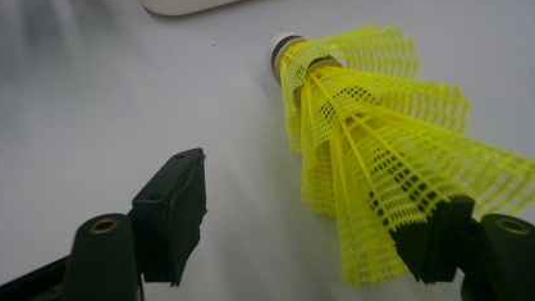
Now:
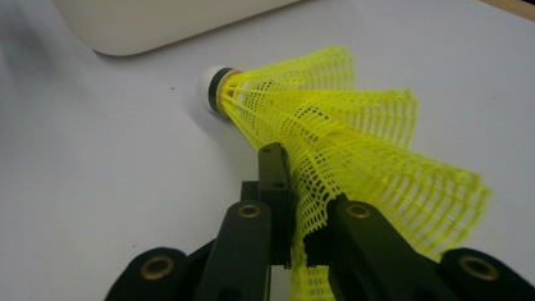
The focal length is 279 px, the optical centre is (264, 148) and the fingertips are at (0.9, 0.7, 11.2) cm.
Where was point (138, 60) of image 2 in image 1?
[186, 20]
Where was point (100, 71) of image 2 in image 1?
[151, 28]
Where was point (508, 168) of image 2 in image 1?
out of view
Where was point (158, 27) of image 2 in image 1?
out of view
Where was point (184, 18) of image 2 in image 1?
out of view
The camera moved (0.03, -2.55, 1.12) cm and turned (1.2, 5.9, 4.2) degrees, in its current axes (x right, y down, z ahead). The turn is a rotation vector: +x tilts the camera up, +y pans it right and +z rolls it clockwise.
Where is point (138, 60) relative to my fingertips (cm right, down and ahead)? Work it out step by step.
Match in image 1: (186, 20)
Lens distortion: small
Without the rotation = (186, 20) rotated by (-1.2, -5.9, -4.2) degrees = (146, 30)
Shift in y = 30 - 60 = -30 px
Pixels from centre = 30 - 148 = -118 px
Depth = (focal length * move down - pixels from centre * move ahead) / shift = (279 * (-2.55) - (-118) * 1.12) / (-30) = (-711.45 - (-132.16)) / (-30) = -579.29 / (-30) = 19.3 cm
Right of the camera = (x - centre x) * depth / focal length = (138 - 264) * 19.3 / 279 = -8.7 cm
Down from the camera = (y - centre y) * depth / focal length = (60 - 148) * 19.3 / 279 = -6.1 cm
From the fingertips = (right, down, depth) - fingertips = (-8.7, -6.1, 19.3) - (0.9, 0.7, 11.2) = (-9.6, -6.8, 8.1) cm
Would the fingertips close on that exact spot? no
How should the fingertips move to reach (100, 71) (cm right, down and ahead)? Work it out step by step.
Match in image 1: (151, 28)
Lens distortion: small
Without the rotation = (151, 28) rotated by (-1.2, -5.9, -4.2) degrees = (108, 39)
Shift in y = 39 - 71 = -32 px
Pixels from centre = 39 - 148 = -109 px
Depth = (focal length * move down - pixels from centre * move ahead) / shift = (279 * (-2.55) - (-109) * 1.12) / (-32) = (-711.45 - (-122.08)) / (-32) = -589.37 / (-32) = 18.4 cm
Right of the camera = (x - centre x) * depth / focal length = (100 - 264) * 18.4 / 279 = -10.8 cm
Down from the camera = (y - centre y) * depth / focal length = (71 - 148) * 18.4 / 279 = -5.1 cm
From the fingertips = (right, down, depth) - fingertips = (-10.8, -5.1, 18.4) - (0.9, 0.7, 11.2) = (-11.7, -5.8, 7.2) cm
Would the fingertips close on that exact spot? no
